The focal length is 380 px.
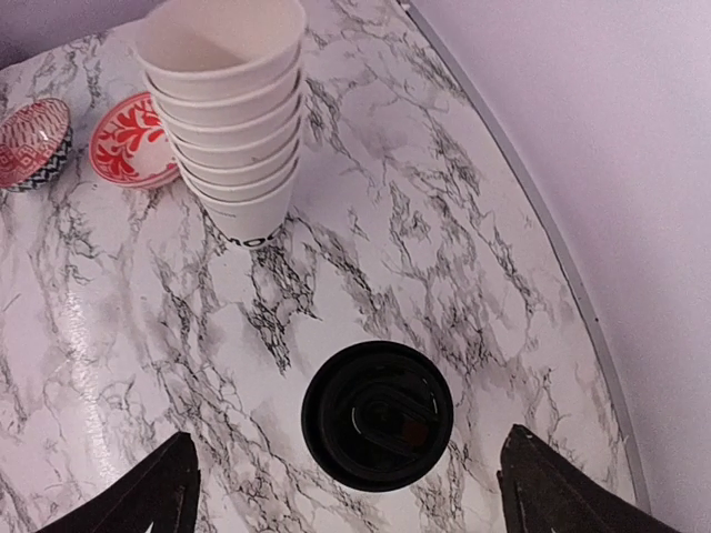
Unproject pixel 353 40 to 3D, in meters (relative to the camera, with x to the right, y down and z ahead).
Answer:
(0.010, -0.311, 0.472)

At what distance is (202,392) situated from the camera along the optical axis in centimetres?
29.3

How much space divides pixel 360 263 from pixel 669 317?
12.69 inches

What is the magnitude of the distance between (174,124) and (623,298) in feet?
1.45

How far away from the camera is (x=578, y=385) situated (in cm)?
34.3

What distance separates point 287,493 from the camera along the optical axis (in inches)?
10.79

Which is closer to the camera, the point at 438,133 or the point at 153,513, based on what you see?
the point at 153,513

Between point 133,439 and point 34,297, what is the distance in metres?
0.17

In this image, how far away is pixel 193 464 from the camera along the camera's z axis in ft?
0.30

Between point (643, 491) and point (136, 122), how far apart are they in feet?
2.35

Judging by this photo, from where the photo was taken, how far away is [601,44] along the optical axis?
0.28m

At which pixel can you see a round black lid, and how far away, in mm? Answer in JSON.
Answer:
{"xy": [378, 414], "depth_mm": 196}

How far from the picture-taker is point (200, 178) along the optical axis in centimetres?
22.0

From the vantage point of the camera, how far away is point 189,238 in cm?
33.9

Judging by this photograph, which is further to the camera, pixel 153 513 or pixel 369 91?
pixel 369 91

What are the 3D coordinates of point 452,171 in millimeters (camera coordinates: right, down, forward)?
(119, -104, 411)

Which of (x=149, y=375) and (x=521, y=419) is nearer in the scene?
(x=149, y=375)

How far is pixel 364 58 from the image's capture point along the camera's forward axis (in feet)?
1.51
